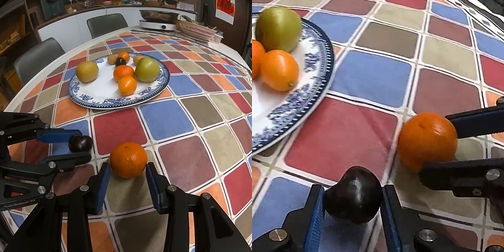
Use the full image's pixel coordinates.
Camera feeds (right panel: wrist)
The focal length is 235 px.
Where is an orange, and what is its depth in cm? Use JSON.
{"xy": [427, 140], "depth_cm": 13.8}
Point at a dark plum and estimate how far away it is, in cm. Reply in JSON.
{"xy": [353, 197], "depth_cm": 10.9}
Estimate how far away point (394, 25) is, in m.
0.279
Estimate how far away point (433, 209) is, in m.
0.142
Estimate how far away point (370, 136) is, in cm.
17.3
